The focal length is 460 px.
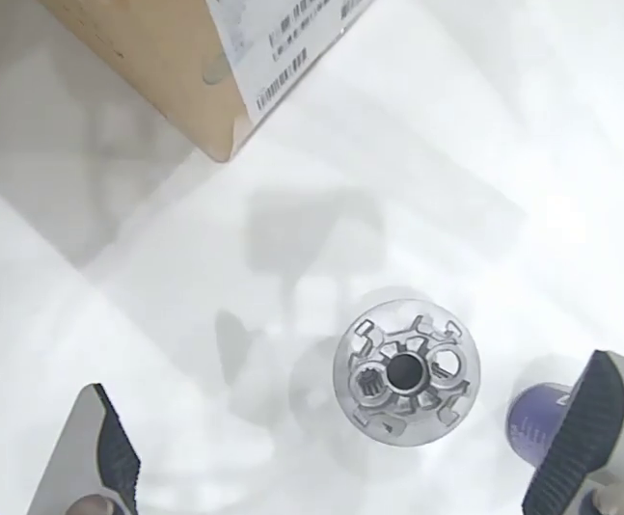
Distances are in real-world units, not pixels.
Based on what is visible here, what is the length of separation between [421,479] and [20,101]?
28.3 cm

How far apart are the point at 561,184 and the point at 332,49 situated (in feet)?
0.45

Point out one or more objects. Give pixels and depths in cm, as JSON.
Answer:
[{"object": "metal fitting", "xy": [404, 382], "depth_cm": 17.6}]

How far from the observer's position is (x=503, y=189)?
9.44 inches

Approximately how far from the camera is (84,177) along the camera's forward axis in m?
0.26

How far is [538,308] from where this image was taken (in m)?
0.23

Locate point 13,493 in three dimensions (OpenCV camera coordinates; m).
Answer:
(-0.157, 0.123, 0.239)

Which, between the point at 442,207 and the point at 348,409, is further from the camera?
the point at 442,207

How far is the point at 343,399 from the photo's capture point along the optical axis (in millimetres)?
181

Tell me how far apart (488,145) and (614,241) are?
0.08 m

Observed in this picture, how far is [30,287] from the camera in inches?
9.86

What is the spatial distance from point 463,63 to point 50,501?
25.1 cm

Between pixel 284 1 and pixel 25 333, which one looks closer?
pixel 284 1

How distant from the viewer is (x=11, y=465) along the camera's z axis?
241mm

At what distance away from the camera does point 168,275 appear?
247 millimetres

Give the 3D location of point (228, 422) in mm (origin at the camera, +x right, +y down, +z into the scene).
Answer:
(-45, 88, 236)

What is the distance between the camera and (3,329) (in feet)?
0.82
